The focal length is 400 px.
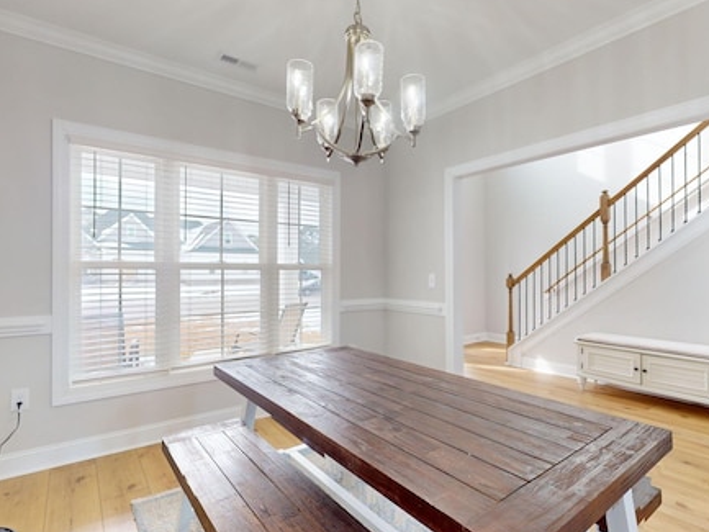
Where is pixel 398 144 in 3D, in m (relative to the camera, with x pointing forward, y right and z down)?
(3.87, 0.43, -1.16)

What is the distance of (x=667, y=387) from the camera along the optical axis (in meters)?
3.44

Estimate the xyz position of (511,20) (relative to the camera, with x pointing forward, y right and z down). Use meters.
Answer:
(2.31, 0.90, -1.41)

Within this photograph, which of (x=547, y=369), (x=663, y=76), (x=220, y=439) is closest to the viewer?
(x=220, y=439)

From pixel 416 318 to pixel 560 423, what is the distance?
2.35 m

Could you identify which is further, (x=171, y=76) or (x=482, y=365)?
(x=482, y=365)

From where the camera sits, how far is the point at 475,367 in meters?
5.03

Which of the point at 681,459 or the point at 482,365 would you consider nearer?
the point at 681,459

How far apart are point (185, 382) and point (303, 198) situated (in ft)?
5.68

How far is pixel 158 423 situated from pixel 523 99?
11.2 feet

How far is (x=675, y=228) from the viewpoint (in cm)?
424

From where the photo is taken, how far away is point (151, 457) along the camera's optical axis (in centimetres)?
261

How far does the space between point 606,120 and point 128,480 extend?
3.51 m

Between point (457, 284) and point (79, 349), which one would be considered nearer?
point (79, 349)

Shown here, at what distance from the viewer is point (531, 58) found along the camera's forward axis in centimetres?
270

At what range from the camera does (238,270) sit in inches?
126

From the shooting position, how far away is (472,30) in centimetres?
242

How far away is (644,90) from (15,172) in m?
3.62

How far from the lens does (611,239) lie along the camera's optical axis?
498 centimetres

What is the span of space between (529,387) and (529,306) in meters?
2.09

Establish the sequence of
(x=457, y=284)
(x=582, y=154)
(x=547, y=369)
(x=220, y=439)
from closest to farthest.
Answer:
(x=220, y=439)
(x=457, y=284)
(x=547, y=369)
(x=582, y=154)

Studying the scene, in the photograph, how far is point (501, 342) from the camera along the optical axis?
21.5ft

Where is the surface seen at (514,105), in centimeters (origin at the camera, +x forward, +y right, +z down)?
(288, 115, -115)
